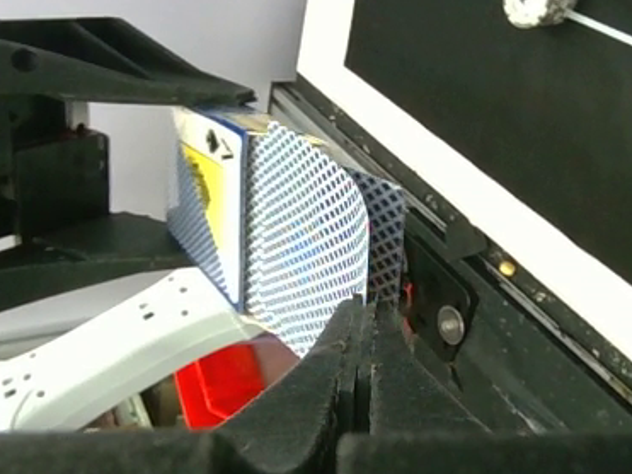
**Question:** Range to pixel (268, 45)?
**Answer:** Approx. 73.9cm

**Question:** how far away is pixel (489, 285) from the camera in this shot
**Answer:** Approx. 47.9cm

**Question:** Estimate the camera's range to pixel (586, 384).
**Answer:** Approx. 40.5cm

**Question:** ok so pixel (399, 50) and pixel (312, 328), which one is further away from the camera in this shot
**Answer:** Pixel (399, 50)

**Question:** How far does pixel (399, 50) sit from pixel (489, 285)?
**Answer:** Approx. 20.7cm

**Question:** Estimate the extra distance from the camera to pixel (498, 36) compared with pixel (244, 205).
**Answer:** Approx. 21.1cm

**Question:** Find the distance between pixel (244, 205) and pixel (268, 45).
**Answer:** Approx. 55.1cm

**Question:** Next, the distance between pixel (312, 328) and pixel (586, 384).
**Answer:** Approx. 27.7cm

